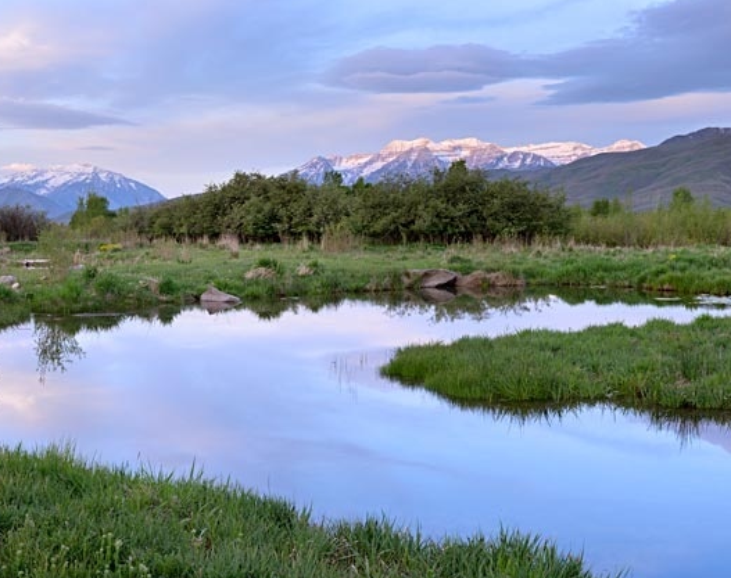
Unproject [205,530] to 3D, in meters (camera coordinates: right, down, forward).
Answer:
(-0.85, 1.28, 4.26)

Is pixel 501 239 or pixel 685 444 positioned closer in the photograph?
pixel 685 444

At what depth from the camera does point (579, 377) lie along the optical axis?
9496 millimetres

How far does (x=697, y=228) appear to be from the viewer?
38812mm

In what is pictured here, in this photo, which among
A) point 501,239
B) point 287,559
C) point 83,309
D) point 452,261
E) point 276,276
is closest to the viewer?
point 287,559

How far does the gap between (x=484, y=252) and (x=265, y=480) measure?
78.0ft

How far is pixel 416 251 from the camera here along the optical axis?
101 ft

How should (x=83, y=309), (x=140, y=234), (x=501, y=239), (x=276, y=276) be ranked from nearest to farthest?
(x=83, y=309) < (x=276, y=276) < (x=501, y=239) < (x=140, y=234)

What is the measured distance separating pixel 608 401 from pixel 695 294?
13447 millimetres

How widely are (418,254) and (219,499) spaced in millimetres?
24801

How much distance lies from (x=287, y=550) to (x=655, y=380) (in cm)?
612

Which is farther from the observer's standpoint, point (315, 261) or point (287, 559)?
point (315, 261)

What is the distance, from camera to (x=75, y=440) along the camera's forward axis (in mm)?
7235

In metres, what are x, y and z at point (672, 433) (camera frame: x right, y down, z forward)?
(2.89, 1.36, 7.66)

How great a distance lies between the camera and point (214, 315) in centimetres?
1683

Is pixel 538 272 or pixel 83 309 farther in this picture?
pixel 538 272

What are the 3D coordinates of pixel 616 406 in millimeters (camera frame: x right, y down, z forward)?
(2677, 1258, 8659)

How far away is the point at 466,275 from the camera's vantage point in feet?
77.2

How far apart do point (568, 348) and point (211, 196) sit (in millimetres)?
32918

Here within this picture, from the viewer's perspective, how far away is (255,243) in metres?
37.2

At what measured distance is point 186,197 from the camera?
43.1m

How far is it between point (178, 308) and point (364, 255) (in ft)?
37.3

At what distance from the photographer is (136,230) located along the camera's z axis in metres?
40.1
